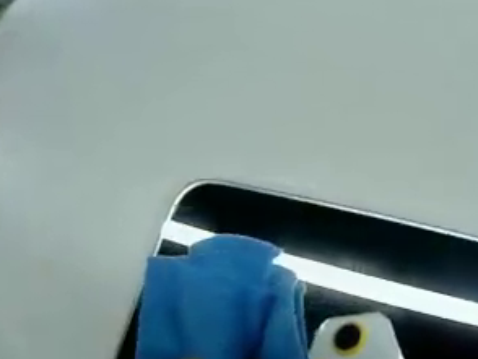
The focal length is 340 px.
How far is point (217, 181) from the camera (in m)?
0.17
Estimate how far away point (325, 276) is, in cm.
12.9
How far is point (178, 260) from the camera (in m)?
0.12
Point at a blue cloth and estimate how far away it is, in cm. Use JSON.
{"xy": [221, 309], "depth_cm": 10.8}
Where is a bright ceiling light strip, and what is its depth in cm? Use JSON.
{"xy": [319, 273], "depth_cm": 13.1}
